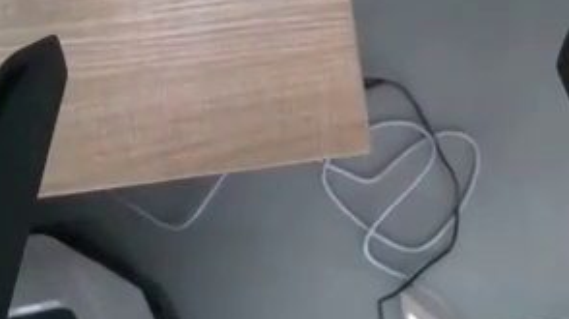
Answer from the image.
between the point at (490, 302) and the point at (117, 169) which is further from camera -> point at (490, 302)
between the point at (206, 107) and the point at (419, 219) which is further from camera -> point at (419, 219)
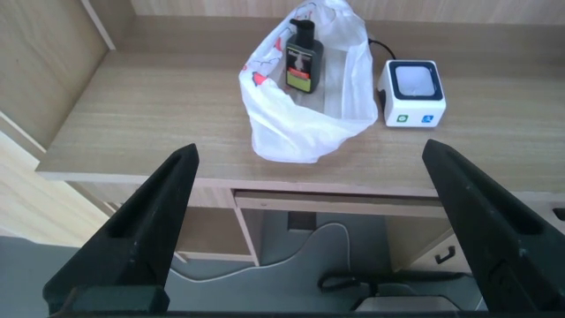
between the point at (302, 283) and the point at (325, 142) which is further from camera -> point at (302, 283)
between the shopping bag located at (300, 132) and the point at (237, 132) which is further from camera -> point at (237, 132)
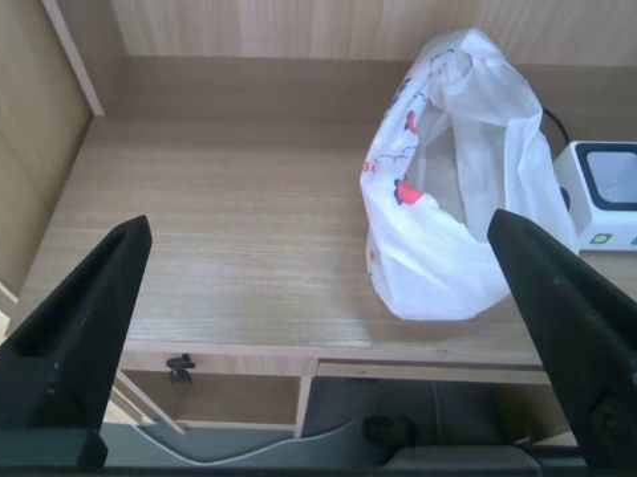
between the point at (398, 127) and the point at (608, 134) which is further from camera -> point at (608, 134)
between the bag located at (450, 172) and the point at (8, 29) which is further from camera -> bag located at (450, 172)
